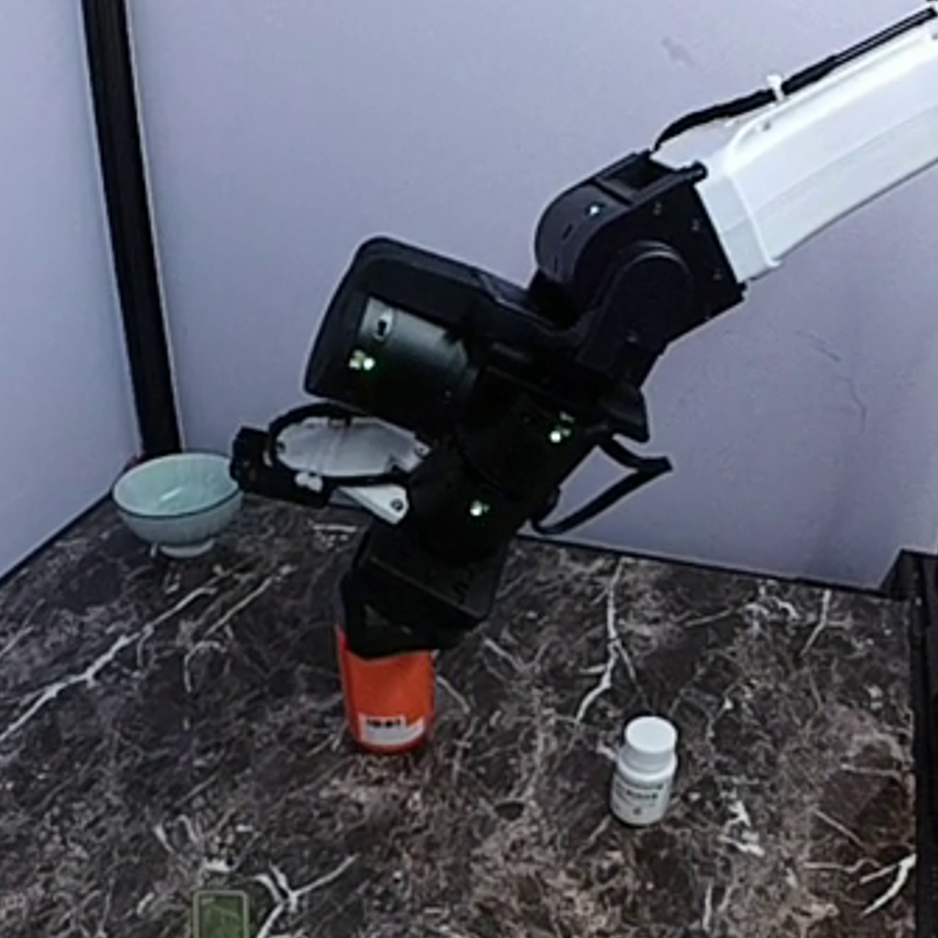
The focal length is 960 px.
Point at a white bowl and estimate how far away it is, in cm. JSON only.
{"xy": [175, 499], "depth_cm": 81.2}
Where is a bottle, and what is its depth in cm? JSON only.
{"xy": [648, 746], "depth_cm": 48.5}
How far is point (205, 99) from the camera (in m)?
0.813
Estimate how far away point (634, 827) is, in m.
0.509
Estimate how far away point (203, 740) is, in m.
0.598
